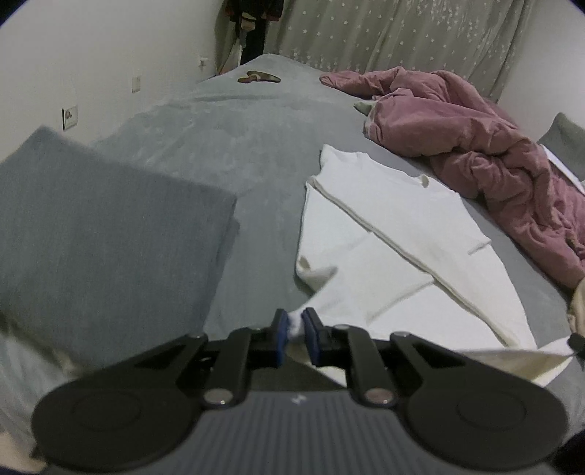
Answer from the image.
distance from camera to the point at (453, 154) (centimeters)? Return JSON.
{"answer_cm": 53.8}

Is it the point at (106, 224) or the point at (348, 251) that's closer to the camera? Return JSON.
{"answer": "point at (106, 224)"}

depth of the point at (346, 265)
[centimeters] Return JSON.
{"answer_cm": 27.7}

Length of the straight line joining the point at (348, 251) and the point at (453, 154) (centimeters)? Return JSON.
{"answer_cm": 45.4}

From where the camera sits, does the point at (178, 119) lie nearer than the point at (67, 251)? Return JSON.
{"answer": false}

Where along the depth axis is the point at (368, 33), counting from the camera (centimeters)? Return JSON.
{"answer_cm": 178.1}

